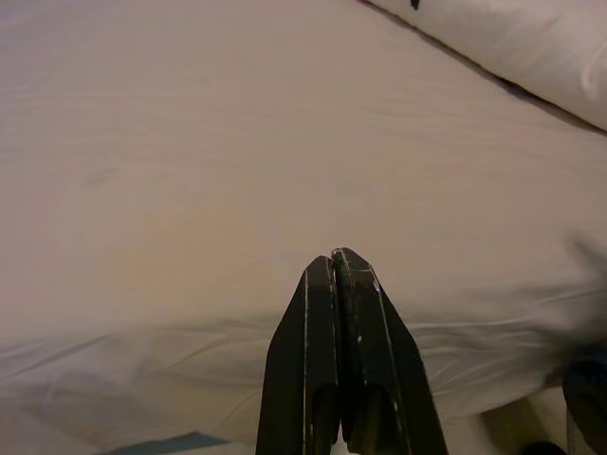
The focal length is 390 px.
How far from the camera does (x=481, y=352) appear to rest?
324 mm

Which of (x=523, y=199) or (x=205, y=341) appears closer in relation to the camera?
(x=205, y=341)

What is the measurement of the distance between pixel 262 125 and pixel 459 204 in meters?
0.215

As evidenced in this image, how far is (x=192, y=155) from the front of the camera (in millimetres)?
386

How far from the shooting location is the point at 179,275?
0.305m

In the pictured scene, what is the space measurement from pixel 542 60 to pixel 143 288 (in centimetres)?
46.1

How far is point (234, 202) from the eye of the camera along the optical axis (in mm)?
348

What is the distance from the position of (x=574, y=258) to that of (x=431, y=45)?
348 millimetres

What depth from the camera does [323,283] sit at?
8.6cm

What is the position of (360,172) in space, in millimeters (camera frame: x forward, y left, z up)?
(373, -52, 52)

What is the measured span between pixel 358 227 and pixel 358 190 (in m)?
0.044

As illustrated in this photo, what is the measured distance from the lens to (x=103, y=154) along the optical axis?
0.391 metres

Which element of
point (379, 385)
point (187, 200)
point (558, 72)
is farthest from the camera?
point (558, 72)

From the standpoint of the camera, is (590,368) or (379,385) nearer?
(379,385)

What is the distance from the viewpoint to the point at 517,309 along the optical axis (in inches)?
12.23

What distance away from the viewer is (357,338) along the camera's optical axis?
0.235 feet

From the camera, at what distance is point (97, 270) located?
307 mm

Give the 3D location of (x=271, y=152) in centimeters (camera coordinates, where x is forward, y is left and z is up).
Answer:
(39.0, 3.4, 7.5)

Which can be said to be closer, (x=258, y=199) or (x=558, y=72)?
(x=258, y=199)

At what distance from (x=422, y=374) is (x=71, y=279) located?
1.024 ft

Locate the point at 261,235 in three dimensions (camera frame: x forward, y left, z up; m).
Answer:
(0.326, 0.037, -0.007)

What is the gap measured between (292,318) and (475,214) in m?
0.307

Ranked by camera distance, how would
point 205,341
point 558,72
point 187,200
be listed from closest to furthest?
point 205,341 → point 187,200 → point 558,72
